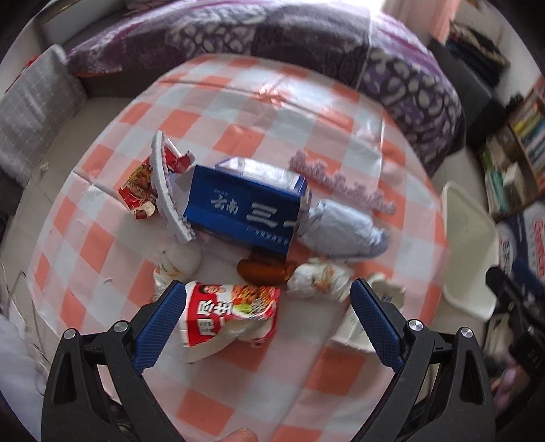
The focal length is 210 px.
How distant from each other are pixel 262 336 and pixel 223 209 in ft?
0.377

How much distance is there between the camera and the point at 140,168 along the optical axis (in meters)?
0.196

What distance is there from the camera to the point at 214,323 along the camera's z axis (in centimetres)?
14.3

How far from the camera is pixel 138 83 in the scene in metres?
0.613

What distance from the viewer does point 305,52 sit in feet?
1.146

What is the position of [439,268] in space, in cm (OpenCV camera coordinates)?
(24.0, 6.1, 21.7)

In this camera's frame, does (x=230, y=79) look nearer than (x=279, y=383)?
No

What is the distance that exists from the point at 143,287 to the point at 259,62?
0.421 meters

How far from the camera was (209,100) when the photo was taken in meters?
0.276

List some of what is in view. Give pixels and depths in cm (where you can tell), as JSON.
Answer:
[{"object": "orange-checked tablecloth", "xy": [259, 105], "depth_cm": 27.7}, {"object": "torn red wrapper", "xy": [138, 190], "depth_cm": 19.6}, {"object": "red-and-white snack wrapper", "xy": [228, 311], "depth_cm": 14.7}, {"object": "blue carton", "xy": [245, 213], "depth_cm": 18.1}, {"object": "crumpled pale-blue paper", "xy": [344, 231], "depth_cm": 18.7}, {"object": "pink lace strip", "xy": [344, 187]}]

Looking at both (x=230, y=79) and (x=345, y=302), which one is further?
(x=230, y=79)

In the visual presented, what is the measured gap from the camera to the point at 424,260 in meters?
0.218

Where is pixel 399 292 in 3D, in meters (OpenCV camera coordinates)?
(0.142, 0.074, 0.188)

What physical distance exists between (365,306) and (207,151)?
24.3 cm

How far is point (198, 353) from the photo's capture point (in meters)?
0.145

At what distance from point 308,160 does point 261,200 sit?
112 mm

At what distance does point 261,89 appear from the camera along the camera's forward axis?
0.931 ft
